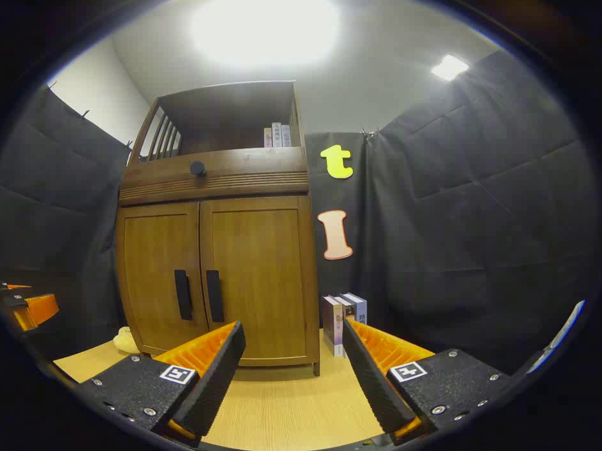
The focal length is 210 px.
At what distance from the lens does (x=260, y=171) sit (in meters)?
0.491

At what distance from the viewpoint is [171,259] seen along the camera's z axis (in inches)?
17.79

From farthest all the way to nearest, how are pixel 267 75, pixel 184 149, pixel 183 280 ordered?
pixel 267 75, pixel 184 149, pixel 183 280

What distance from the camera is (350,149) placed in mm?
1293

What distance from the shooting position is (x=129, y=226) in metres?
0.434

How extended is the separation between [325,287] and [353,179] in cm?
79.3

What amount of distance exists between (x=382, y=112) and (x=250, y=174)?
1.844m

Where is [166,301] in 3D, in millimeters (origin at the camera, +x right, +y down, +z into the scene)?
(-364, 234, 438)

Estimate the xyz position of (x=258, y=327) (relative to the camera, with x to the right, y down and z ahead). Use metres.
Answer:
(-0.106, 0.294, 0.454)

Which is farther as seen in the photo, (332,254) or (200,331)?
(332,254)

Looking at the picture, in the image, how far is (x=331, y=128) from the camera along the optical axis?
5.046 ft

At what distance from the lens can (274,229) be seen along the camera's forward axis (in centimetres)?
48.2

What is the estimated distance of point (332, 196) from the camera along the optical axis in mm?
1258

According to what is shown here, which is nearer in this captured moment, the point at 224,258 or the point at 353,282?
the point at 224,258

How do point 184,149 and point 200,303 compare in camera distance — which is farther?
point 184,149

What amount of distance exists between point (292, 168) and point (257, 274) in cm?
31.0

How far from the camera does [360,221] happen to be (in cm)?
125.8

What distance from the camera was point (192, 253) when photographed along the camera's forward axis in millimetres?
458

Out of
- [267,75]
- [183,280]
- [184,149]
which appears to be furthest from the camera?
[267,75]

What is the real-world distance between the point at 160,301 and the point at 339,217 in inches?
41.35

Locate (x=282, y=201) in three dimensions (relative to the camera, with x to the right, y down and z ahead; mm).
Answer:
(-44, -65, 490)

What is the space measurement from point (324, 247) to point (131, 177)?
1.045 metres

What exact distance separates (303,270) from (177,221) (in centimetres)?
34.9
